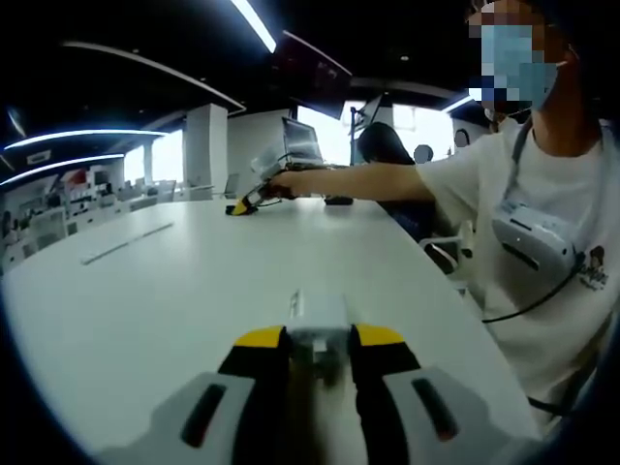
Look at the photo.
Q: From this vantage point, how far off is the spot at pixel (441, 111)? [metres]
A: 3.805 m
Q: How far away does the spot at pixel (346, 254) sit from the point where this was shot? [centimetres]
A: 27.7 cm
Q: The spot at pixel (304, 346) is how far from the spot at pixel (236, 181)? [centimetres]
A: 343.4 cm
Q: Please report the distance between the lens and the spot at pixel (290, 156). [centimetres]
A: 87.5 cm
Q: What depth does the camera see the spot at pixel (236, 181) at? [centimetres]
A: 315.2 cm
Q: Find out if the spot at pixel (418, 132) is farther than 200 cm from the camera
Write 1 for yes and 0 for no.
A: 1
